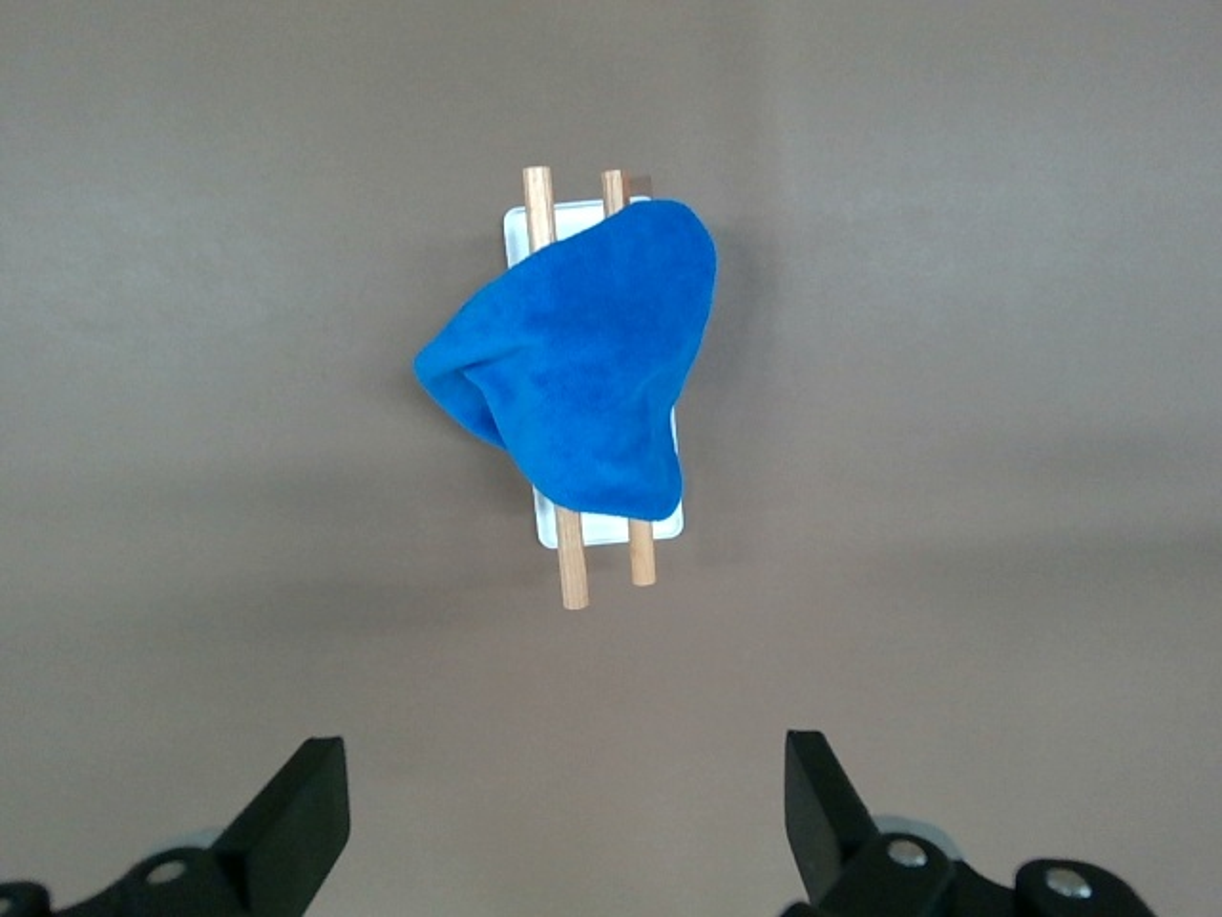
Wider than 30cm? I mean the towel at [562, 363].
No

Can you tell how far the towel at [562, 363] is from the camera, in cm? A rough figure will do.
38cm

